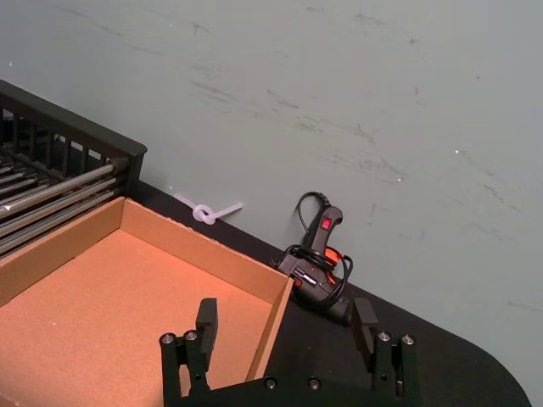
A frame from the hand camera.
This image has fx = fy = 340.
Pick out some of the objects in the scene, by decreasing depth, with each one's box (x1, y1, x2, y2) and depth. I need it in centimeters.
- black metal rack: [0, 80, 147, 196], 43.3 cm
- black glue gun: [277, 192, 352, 325], 36.1 cm
- cardboard box: [0, 198, 291, 407], 26.8 cm

